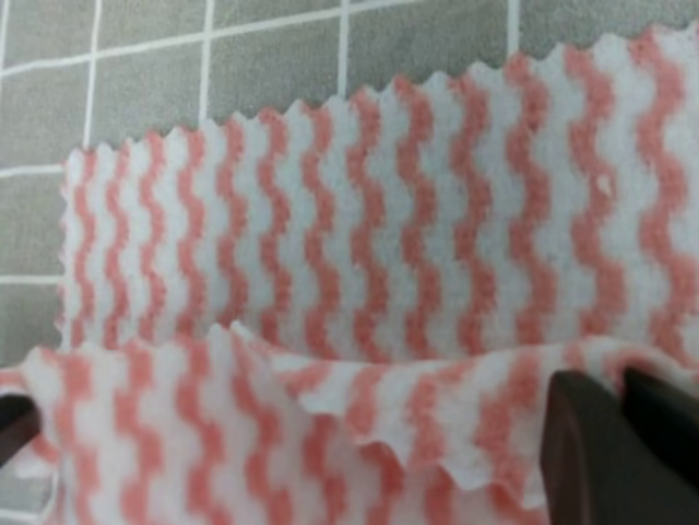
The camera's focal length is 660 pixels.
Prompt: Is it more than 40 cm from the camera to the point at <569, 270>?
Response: no

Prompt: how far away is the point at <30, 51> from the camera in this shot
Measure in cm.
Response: 24.3 cm

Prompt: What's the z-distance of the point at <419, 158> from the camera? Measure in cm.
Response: 17.7 cm

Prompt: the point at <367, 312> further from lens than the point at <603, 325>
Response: yes

